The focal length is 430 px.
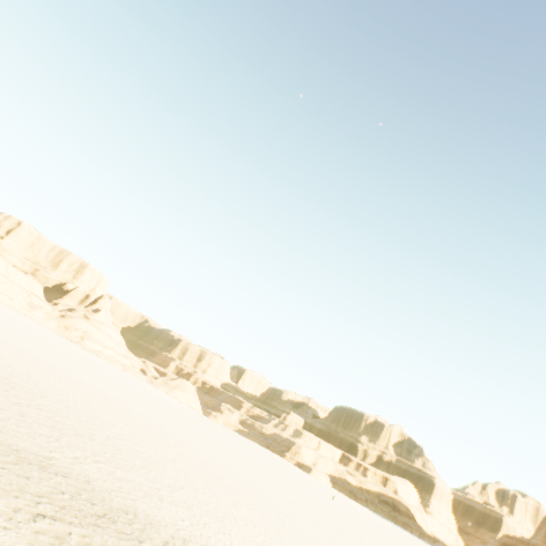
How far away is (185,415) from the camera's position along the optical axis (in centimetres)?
6212

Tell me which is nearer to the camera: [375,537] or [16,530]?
[16,530]

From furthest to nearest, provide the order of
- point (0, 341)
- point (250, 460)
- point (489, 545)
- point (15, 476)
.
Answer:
point (489, 545) > point (250, 460) > point (0, 341) > point (15, 476)

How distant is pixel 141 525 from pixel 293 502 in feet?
74.7

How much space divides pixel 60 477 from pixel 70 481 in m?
0.25

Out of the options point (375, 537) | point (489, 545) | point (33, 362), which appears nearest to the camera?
point (33, 362)

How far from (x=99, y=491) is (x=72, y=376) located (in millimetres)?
22194

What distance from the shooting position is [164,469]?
15.3m

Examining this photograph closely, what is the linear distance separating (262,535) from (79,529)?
28.0ft

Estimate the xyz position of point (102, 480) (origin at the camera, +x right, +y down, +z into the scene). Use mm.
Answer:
(-4018, 4877, 10051)

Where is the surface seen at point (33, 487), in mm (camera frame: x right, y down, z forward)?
(-4202, 3757, 7475)

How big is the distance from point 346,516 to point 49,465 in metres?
39.7

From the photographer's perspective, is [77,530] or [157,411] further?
[157,411]

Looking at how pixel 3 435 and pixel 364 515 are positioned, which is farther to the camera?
pixel 364 515

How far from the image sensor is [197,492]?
48.2 ft

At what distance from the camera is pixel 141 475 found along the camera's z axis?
499 inches

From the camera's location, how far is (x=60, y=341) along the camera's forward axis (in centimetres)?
6932

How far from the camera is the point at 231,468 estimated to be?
2782 cm

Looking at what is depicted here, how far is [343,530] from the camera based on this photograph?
93.6ft

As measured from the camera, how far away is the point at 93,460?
11.4 m

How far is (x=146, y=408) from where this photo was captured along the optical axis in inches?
1433

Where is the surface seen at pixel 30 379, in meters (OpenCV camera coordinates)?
(-10.48, 4.61, 18.44)

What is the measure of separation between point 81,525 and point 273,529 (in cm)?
1063
